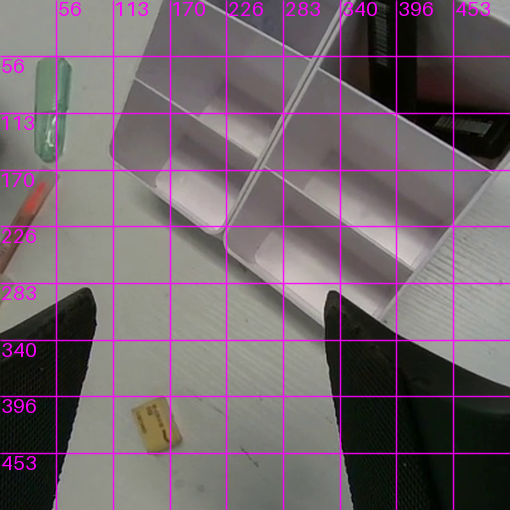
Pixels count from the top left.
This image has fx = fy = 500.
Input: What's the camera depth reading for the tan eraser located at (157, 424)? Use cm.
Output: 33.6
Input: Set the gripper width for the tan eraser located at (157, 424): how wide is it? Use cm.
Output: 2.5
